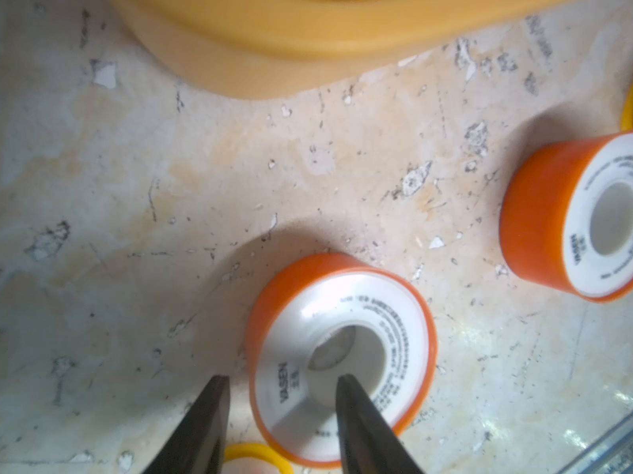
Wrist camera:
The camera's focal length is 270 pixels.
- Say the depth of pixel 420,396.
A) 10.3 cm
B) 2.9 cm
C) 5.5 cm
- A)
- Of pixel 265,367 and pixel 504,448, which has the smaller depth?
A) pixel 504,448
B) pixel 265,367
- B)
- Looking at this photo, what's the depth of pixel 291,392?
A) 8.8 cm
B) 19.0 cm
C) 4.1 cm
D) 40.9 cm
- A)
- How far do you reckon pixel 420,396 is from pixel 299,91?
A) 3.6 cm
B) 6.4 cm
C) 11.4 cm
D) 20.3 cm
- C)
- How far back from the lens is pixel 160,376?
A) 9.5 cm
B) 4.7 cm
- A)
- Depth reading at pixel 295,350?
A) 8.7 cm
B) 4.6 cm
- A)
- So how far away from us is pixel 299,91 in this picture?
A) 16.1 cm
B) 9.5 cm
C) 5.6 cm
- B)
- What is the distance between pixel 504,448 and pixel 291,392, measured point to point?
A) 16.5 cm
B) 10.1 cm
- A)
